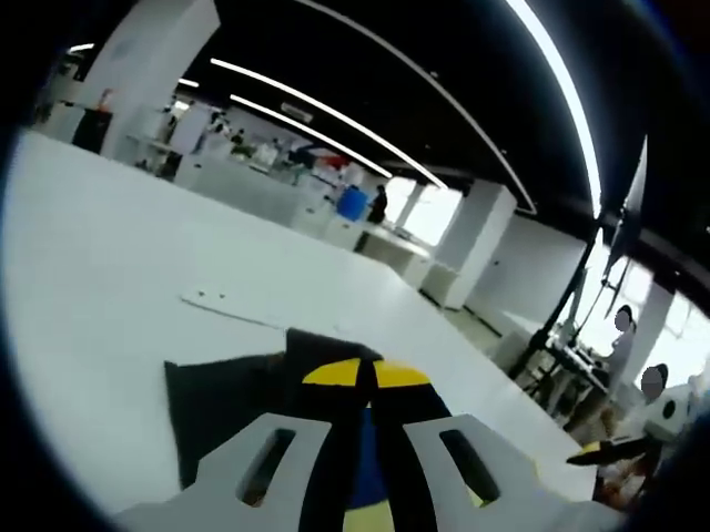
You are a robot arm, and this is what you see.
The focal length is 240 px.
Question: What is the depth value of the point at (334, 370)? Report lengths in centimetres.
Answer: around 9.5 cm

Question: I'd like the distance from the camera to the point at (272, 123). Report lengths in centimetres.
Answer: around 504.3 cm

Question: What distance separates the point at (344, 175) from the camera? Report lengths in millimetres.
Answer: around 5495 mm

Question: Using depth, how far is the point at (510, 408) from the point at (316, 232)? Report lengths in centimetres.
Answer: around 211.5 cm

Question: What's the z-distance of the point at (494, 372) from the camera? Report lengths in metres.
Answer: around 0.504 m

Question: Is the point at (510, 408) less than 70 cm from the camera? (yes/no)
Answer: yes

